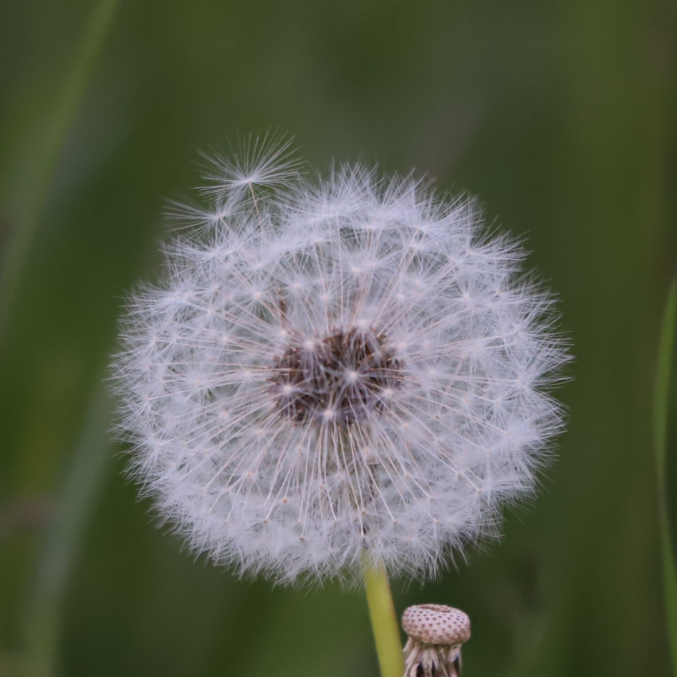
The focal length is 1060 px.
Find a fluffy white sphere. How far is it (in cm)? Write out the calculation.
Location: (338, 373)
Edges: (118, 380), (561, 363)
Apparent size = √((561 − 118)² + (380 − 363)²) = 443 px
True size ≈ 4.7 cm
Distance = focal length × true size ÷ apparent size = 1060 × 4.7 ÷ 443 = 11.2 cm
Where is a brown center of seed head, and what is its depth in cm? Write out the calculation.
Location: (335, 377)
Edges: (272, 389), (401, 365)
Apparent size = √((401 − 272)² + (389 − 365)²) = 131 px
True size ≈ 1.3 cm
Distance = focal length × true size ÷ apparent size = 1060 × 1.3 ÷ 131 = 10.5 cm
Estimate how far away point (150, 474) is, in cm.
11.3
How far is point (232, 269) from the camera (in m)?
0.114
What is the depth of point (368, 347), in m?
0.107
